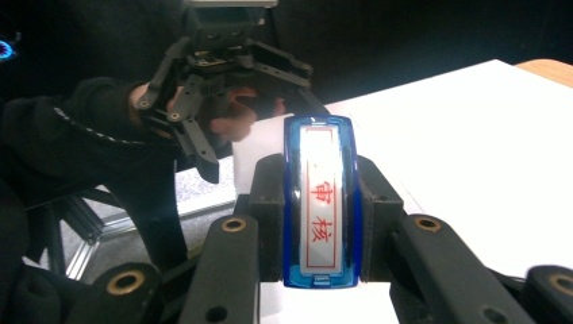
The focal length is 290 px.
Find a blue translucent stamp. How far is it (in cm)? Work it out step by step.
Location: (323, 211)
Edges: (321, 288), (323, 115)
Apparent span = sqrt((323 - 321)^2 + (288 - 115)^2) = 173 px
Real span: about 5.3 cm
Depth = focal length * real span / apparent span = 290 * 5.3 / 173 = 8.9 cm
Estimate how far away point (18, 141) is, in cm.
30.9
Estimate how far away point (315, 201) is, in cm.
8.3
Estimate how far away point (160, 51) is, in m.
1.12
